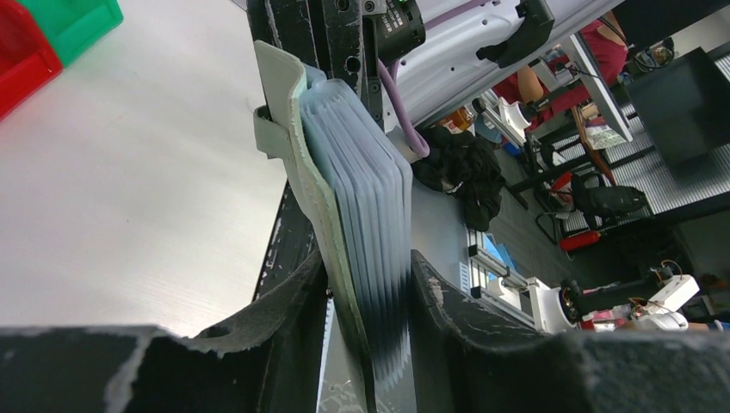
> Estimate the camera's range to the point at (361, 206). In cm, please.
Around 9.3 cm.
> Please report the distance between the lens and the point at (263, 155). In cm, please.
Around 60.0 cm.
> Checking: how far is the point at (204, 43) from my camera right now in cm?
Around 60.3 cm.
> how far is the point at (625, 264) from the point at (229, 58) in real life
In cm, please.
Around 486.6 cm.
